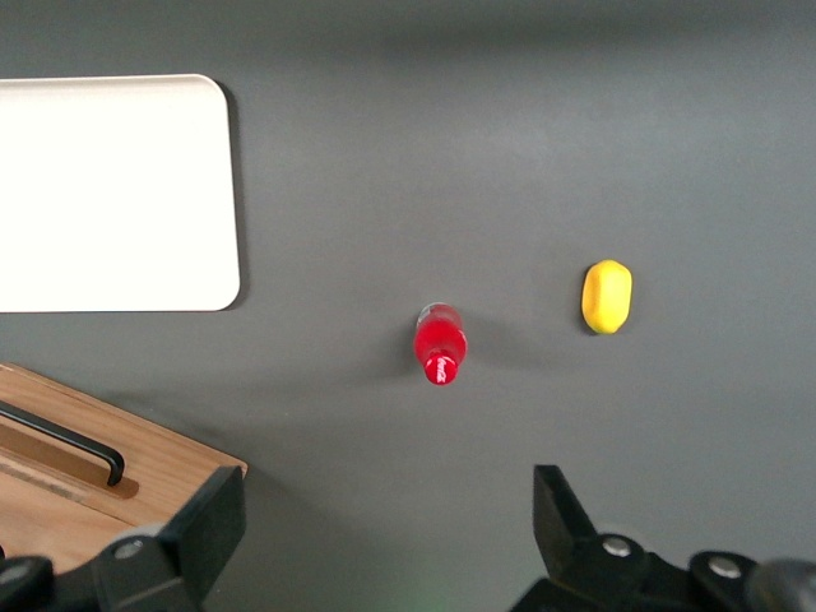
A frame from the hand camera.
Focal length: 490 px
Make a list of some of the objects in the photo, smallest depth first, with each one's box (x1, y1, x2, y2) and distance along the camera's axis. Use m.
- wooden drawer box: [0, 365, 247, 572], 0.412 m
- red bottle: [414, 302, 467, 385], 0.460 m
- yellow object: [581, 260, 632, 334], 0.538 m
- white tray: [0, 75, 240, 312], 0.559 m

